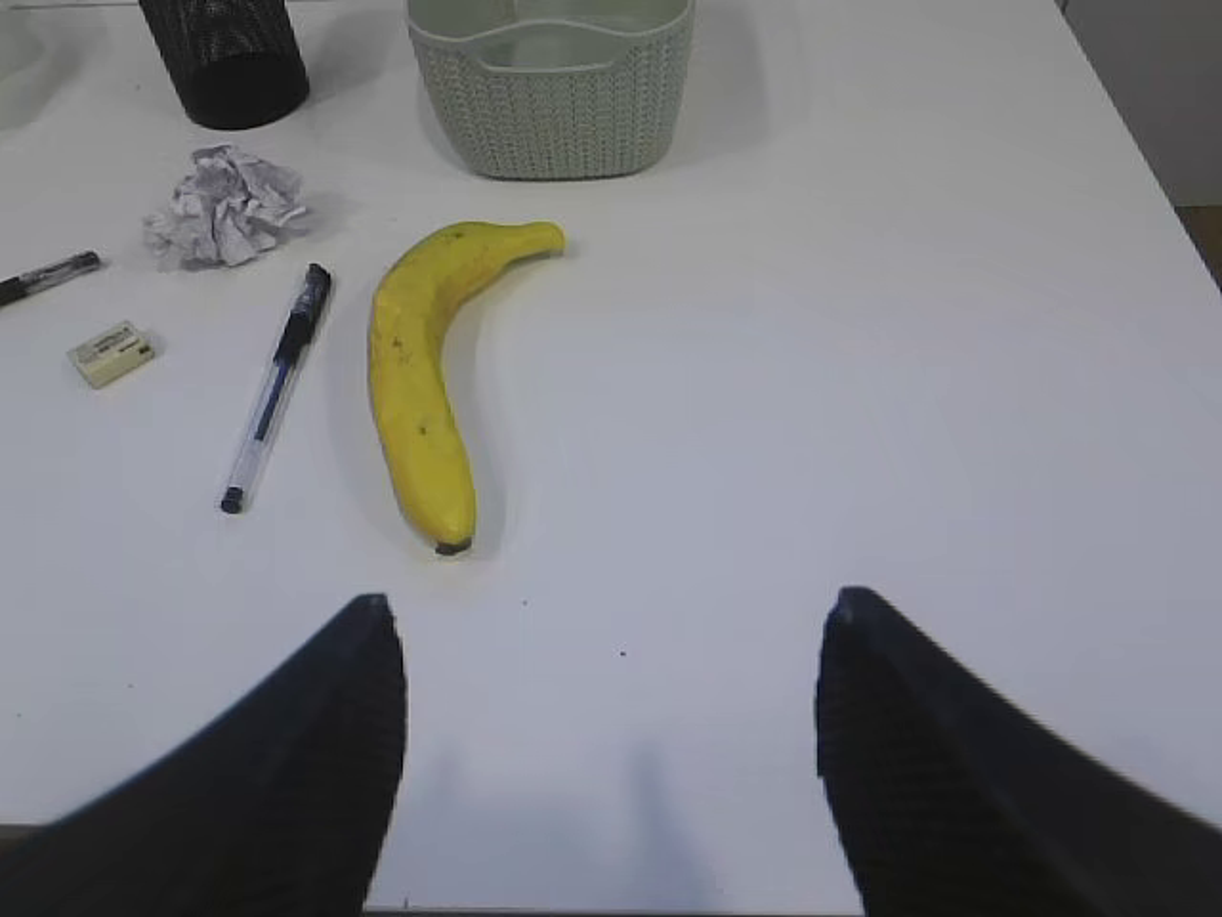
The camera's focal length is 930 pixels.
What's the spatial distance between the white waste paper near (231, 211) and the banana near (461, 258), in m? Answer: 0.131 meters
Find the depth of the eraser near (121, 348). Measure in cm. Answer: 45.0 centimeters
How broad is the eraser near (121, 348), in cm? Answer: 2.2 centimeters
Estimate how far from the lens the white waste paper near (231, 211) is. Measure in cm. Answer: 48.8 centimeters
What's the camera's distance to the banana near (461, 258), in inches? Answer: 17.9 inches
